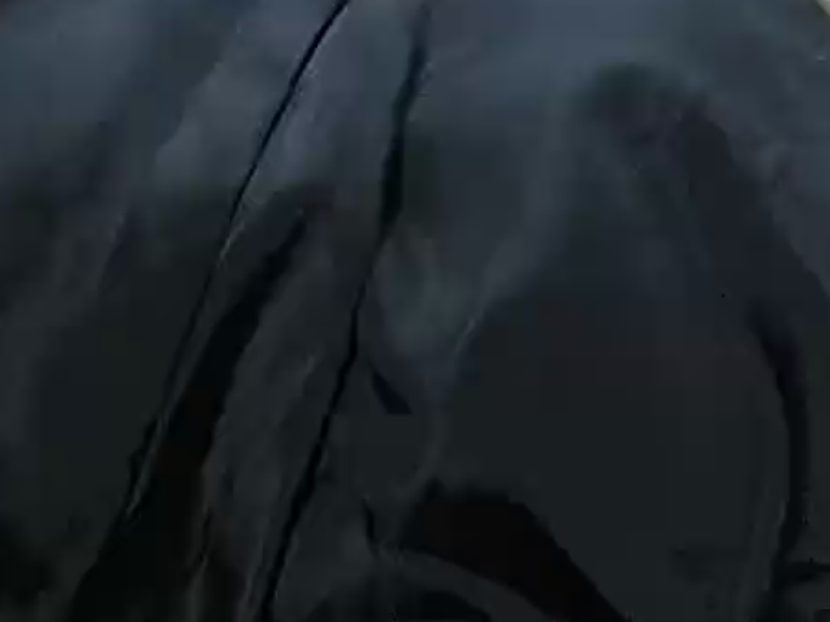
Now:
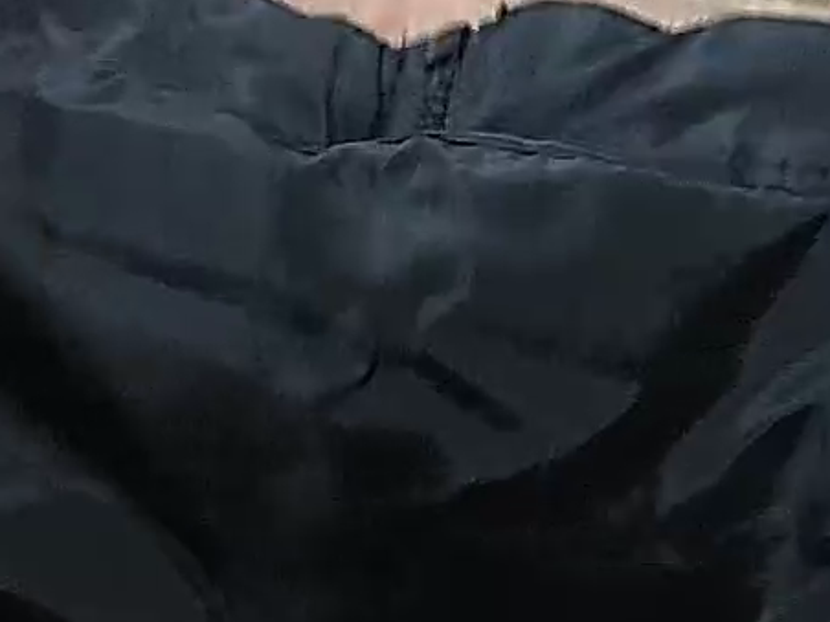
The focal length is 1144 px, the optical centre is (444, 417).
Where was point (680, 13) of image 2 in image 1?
hidden
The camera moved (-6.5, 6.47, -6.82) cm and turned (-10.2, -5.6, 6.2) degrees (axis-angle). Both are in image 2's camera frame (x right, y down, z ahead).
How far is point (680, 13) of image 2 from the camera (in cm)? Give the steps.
In image 1: hidden, so can't triangulate
Estimated depth ≈ 29.2 cm
